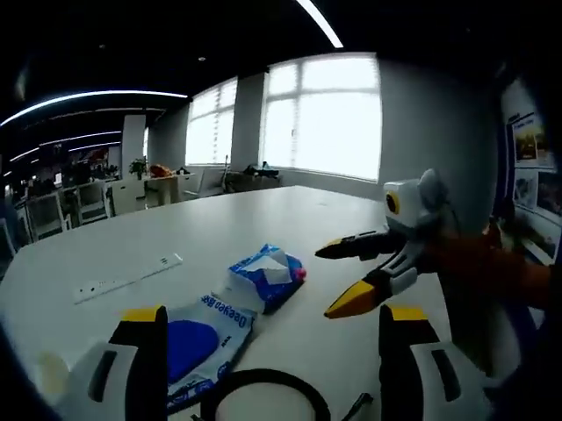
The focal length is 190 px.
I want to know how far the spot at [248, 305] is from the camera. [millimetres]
The estimated depth of the spot at [248, 305] from the camera is 279 millimetres.
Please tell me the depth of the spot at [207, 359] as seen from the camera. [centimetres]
Measured from the camera, the spot at [207, 359] is 16.2 centimetres away.
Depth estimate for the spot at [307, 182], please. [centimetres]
The camera sees the spot at [307, 182] at a depth of 231.3 centimetres.
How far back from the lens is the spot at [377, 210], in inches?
The spot at [377, 210] is at a depth of 43.8 inches.
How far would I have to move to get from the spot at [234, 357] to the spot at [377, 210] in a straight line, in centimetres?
The real-world distance between the spot at [234, 357] and the spot at [377, 210] is approximately 119.2 centimetres.
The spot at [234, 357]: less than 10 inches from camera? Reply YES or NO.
YES.
